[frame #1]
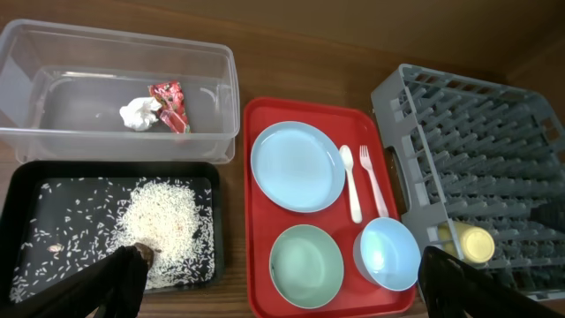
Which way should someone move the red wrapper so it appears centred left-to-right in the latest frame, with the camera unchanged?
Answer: right
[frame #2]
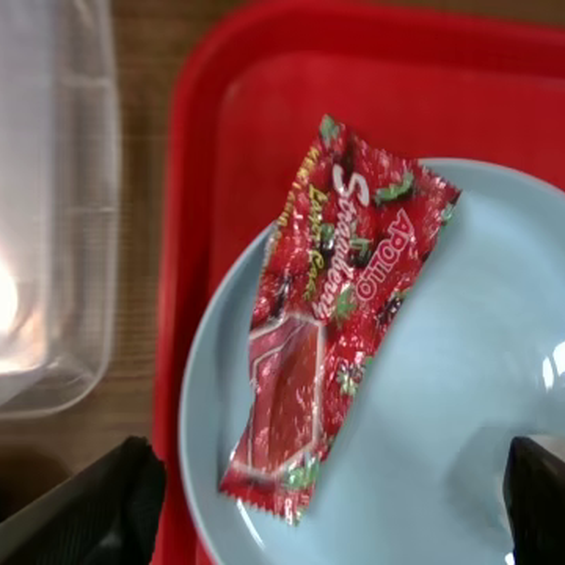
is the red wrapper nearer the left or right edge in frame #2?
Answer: right
